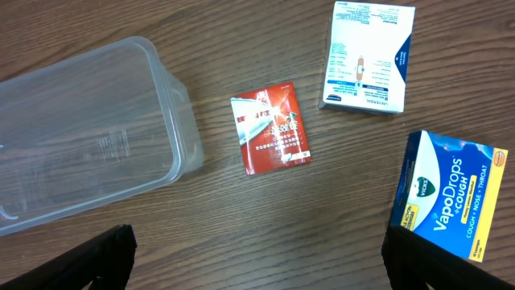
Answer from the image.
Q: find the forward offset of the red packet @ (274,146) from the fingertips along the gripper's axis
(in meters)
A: 0.177 m
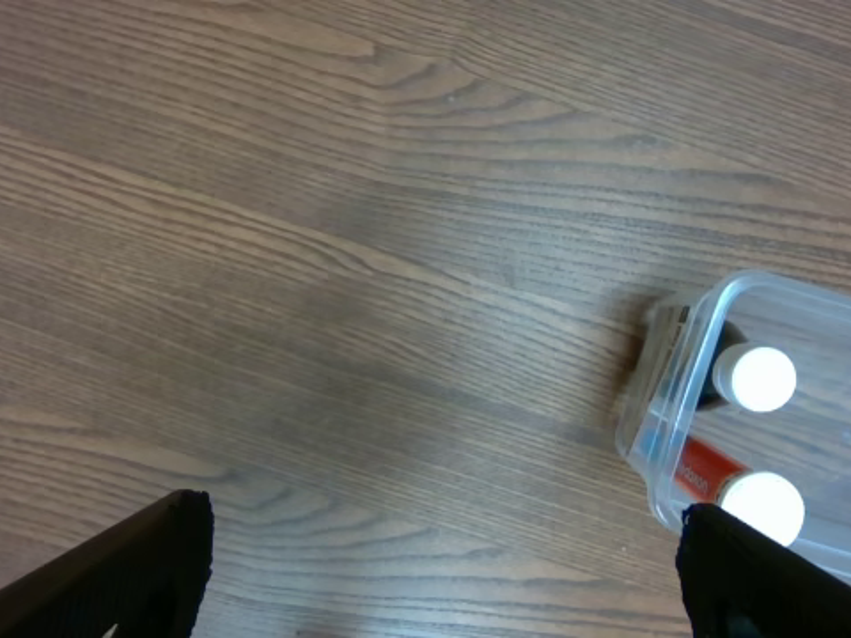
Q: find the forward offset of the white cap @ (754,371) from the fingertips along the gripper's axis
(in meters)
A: 0.150 m
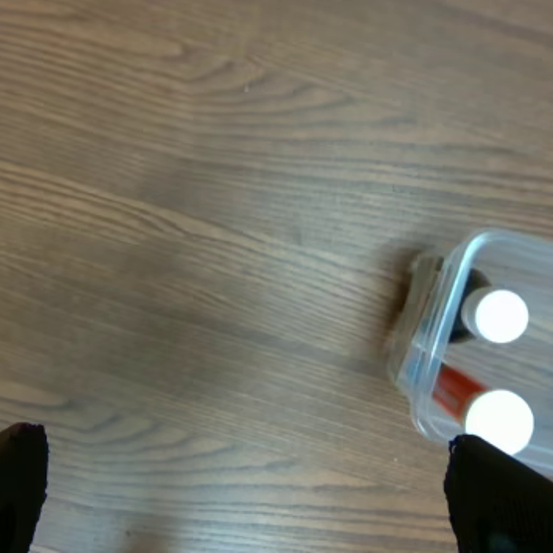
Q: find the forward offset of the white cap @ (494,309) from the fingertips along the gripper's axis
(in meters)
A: 0.172 m
